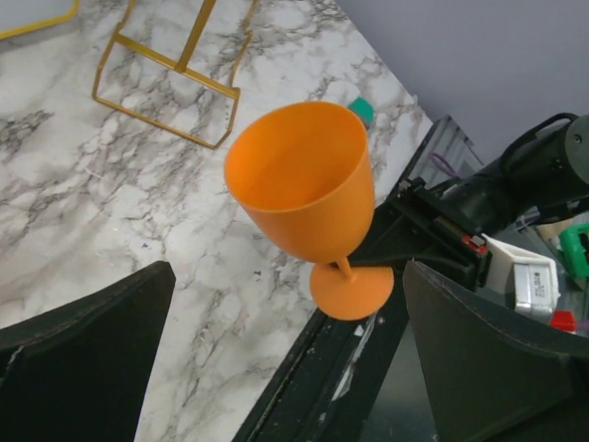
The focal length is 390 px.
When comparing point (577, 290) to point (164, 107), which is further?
point (577, 290)

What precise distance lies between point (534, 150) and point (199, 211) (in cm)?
35.3

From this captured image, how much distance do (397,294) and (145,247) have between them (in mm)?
376

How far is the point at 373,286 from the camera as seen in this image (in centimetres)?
33.0

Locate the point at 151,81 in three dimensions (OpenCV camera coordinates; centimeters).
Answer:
(-17.8, -17.4, 48.8)

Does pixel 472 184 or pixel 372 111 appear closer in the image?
pixel 472 184

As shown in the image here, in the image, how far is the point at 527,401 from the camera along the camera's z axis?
0.067 meters

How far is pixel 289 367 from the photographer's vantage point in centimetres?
47.9

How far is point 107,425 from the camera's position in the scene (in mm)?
101

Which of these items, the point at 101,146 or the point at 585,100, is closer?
the point at 101,146

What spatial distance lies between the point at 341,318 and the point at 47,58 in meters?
0.417

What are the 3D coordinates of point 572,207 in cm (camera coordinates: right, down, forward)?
(25.8, -1.2, 35.1)

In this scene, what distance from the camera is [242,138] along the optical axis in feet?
0.771

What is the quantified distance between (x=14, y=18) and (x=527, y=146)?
0.495 meters

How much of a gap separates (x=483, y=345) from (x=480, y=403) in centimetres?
1.4

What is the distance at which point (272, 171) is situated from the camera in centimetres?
25.8

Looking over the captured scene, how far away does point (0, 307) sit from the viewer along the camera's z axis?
34.8 cm

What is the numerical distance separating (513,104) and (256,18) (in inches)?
20.04

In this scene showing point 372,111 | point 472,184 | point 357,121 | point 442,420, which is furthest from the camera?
point 372,111

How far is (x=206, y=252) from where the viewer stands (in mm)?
462

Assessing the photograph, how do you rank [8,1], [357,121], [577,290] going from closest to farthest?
[357,121], [8,1], [577,290]

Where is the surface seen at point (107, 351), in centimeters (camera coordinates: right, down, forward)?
(-4.8, 3.4, 10.2)

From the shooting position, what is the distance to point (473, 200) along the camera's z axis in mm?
332
